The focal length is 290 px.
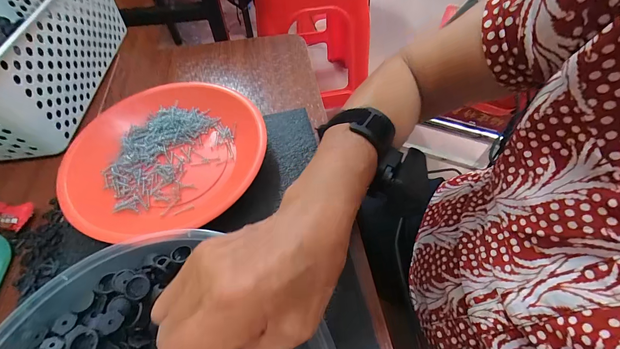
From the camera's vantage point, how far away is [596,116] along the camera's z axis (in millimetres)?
172

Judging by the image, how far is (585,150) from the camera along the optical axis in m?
0.180

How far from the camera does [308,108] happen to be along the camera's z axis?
366 mm

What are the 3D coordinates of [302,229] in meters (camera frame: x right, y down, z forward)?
(-0.004, 0.030, 0.157)

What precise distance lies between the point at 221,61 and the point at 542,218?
0.407m

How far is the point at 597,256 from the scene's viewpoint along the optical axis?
0.181 metres

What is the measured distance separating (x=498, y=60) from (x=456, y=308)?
0.215 meters

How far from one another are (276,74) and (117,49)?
0.825 feet

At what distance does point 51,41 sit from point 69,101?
0.206 ft

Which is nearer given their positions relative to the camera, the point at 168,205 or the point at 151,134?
the point at 168,205

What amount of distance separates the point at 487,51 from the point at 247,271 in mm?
223

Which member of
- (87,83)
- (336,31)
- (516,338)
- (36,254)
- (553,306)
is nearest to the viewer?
(553,306)

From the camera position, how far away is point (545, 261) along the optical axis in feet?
0.672

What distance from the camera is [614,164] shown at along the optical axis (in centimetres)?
17.0

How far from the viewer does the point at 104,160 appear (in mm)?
295

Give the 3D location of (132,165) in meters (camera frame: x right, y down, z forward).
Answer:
(-0.184, -0.009, 0.295)

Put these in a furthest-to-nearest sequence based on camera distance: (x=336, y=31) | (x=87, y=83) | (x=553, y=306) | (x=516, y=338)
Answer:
(x=336, y=31), (x=87, y=83), (x=516, y=338), (x=553, y=306)

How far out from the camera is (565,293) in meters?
0.186

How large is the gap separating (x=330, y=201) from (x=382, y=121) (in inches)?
3.70

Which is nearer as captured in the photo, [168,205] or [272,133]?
[168,205]

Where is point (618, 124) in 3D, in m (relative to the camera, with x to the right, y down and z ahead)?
(0.180, -0.029, 0.166)

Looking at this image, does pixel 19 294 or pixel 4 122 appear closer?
pixel 19 294

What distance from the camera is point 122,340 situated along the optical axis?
0.616 ft
